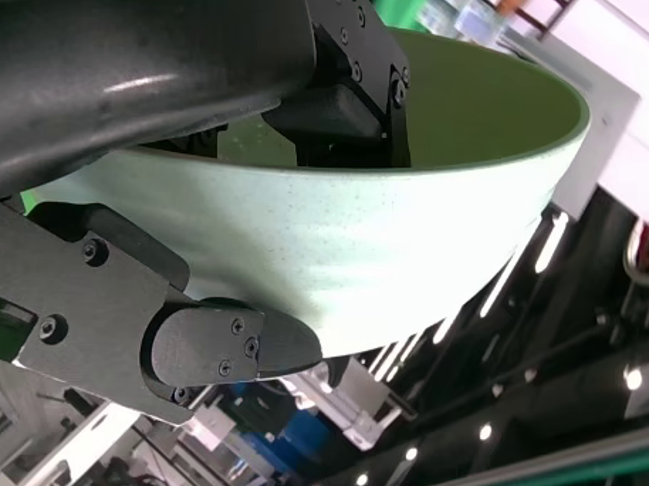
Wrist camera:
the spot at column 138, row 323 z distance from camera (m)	0.095
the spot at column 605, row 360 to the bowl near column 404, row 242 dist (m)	5.205
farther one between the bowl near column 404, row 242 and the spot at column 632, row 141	spot at column 632, row 141
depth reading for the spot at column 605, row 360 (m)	4.660
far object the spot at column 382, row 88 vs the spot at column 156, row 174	spot at column 382, row 88
